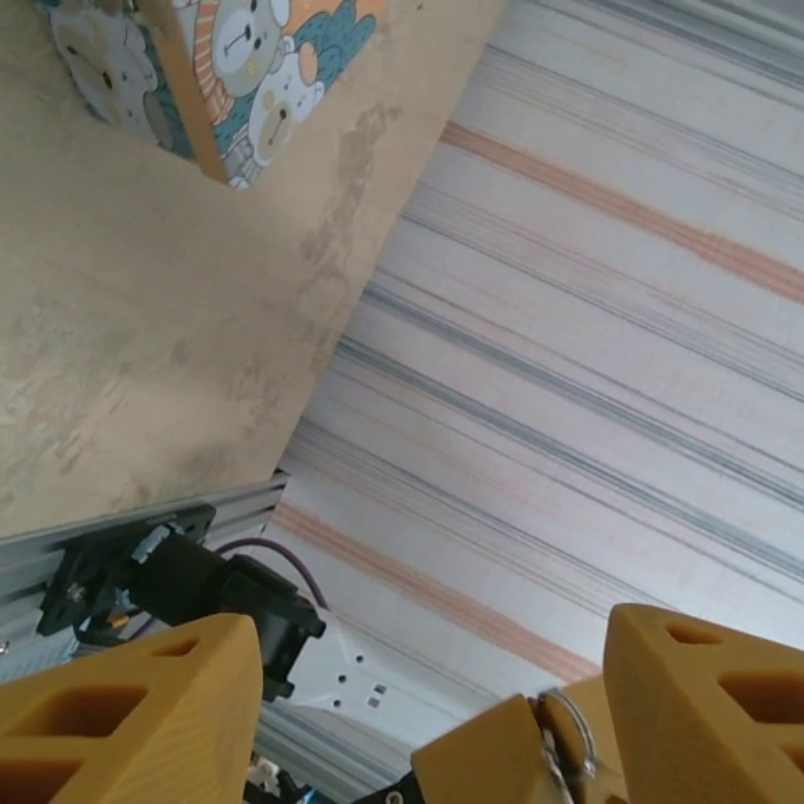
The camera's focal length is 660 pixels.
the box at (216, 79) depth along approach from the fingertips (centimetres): 17.8
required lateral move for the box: left
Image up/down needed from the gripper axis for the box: up
